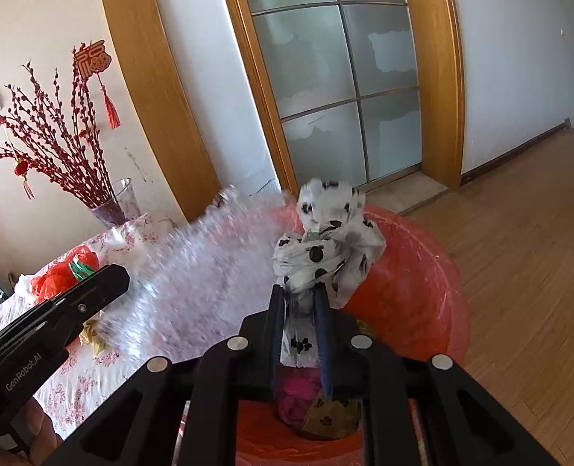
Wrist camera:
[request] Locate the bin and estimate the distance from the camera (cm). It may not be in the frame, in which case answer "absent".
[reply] 420,290, 23.4 cm
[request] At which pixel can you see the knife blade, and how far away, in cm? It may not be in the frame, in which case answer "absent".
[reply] absent
